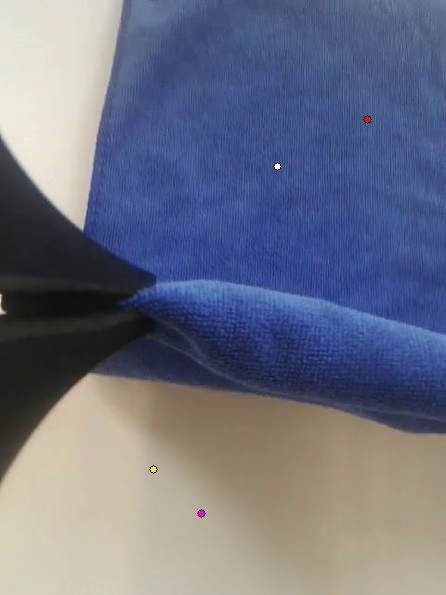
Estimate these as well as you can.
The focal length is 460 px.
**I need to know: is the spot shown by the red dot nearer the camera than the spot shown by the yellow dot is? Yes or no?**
No

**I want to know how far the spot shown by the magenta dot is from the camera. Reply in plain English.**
The camera sees the spot shown by the magenta dot at a depth of 18.7 cm.

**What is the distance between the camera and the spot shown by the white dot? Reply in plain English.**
The spot shown by the white dot sits 20.8 cm from the camera.

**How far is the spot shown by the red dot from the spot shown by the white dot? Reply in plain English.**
The estimated distance from the spot shown by the white dot to the spot shown by the red dot is 5.2 cm.

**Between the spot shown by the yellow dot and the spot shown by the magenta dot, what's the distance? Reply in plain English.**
The actual distance between the spot shown by the yellow dot and the spot shown by the magenta dot is close to 2.6 cm.

